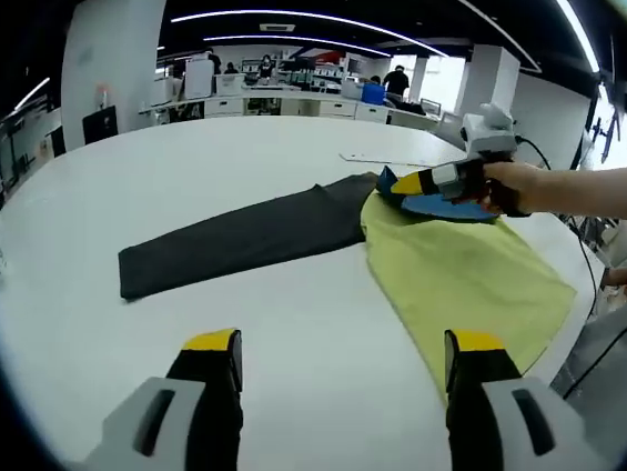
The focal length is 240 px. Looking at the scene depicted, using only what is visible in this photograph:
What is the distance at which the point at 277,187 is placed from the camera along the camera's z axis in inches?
15.45

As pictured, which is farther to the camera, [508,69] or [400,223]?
[508,69]

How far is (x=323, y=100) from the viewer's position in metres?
2.09

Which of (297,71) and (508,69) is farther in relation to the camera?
(297,71)

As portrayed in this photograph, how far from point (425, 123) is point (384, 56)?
4.87 m

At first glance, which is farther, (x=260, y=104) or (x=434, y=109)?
(x=260, y=104)

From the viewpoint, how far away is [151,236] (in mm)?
263

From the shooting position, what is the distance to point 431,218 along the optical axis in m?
0.34

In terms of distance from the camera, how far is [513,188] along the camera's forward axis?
20.1cm

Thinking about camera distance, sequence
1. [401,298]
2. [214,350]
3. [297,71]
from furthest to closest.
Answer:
[297,71]
[401,298]
[214,350]

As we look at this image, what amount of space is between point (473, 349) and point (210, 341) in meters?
0.12

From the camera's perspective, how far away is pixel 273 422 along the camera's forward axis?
12.3 cm

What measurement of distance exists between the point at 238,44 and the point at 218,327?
23.074 ft

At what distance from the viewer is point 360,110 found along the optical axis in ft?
7.28

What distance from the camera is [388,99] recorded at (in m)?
2.41

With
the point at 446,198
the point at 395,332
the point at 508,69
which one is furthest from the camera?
the point at 508,69

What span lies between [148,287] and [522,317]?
437 mm

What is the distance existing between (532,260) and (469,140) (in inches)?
10.13

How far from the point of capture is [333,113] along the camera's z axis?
2.19 meters

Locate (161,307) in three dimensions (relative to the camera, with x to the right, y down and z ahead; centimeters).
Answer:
(-15.1, 6.9, 18.6)

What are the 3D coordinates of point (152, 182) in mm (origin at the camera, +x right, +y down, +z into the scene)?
(-329, -103, 384)

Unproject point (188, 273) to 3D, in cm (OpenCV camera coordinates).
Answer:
(-13.6, 4.1, 22.4)

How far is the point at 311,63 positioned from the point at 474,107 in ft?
12.59
